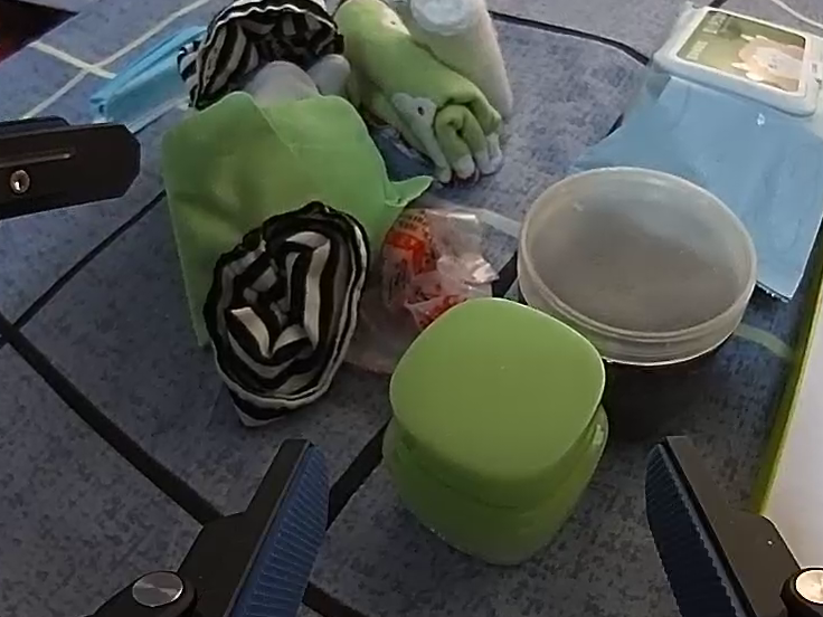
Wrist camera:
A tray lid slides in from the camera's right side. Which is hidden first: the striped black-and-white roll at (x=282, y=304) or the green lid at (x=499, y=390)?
the green lid

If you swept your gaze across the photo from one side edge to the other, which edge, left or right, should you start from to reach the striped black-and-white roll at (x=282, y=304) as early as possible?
left

